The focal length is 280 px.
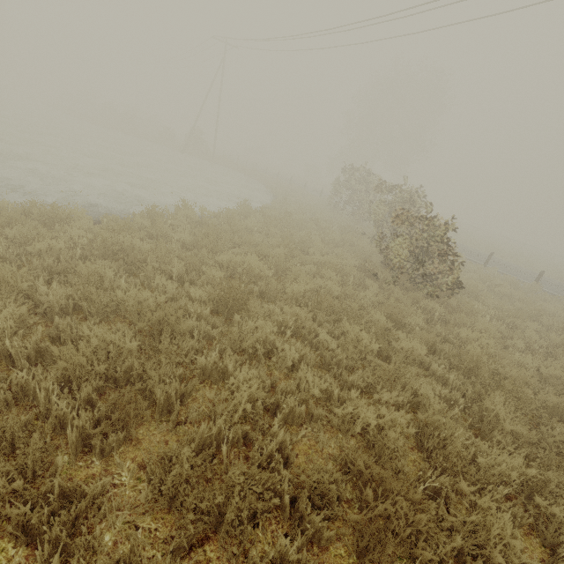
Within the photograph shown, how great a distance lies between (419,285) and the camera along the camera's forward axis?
820 centimetres

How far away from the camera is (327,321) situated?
18.4 ft

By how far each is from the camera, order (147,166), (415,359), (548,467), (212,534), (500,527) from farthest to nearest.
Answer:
(147,166)
(415,359)
(548,467)
(500,527)
(212,534)

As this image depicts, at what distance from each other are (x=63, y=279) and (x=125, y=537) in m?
4.00

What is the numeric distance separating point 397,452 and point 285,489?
1493 millimetres

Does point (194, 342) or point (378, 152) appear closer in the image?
point (194, 342)

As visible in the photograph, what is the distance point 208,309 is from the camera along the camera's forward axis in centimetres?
451

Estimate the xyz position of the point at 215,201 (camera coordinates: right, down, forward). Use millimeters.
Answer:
(-3493, -4233, 14805)

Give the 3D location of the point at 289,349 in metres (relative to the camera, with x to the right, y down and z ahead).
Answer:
(0.12, 1.08, 4.51)

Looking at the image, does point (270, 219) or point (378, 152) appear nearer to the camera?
point (270, 219)

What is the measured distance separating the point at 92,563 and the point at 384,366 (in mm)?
3678

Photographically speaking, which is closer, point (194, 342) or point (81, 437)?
point (81, 437)

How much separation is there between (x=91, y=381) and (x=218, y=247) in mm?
5016

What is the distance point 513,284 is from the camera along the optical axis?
12.9 meters

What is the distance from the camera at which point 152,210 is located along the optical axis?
8219 millimetres

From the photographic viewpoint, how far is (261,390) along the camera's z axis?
322 centimetres

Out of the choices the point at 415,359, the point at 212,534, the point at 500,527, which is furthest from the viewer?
the point at 415,359

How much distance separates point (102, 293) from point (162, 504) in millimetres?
3024

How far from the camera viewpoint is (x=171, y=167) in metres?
21.9

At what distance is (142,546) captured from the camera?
213 cm

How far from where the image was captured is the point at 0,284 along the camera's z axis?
3.96 meters
